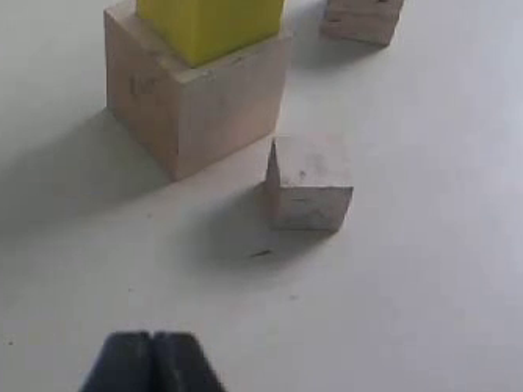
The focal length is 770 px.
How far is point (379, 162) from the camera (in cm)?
48.3
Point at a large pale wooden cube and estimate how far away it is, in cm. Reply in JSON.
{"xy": [193, 116], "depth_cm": 43.5}
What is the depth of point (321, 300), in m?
0.416
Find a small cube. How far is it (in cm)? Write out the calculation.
Pixel: (307, 184)
Endpoints: (307, 230), (311, 139)
Span in pixels = sqrt((311 - 307)^2 + (230 - 139)^2) = 91 px
Actual span: about 5.2 cm
Distance from the camera = focal length * actual span / span in pixels = 770 * 5.2 / 91 = 44.0 cm
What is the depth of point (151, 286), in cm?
42.1
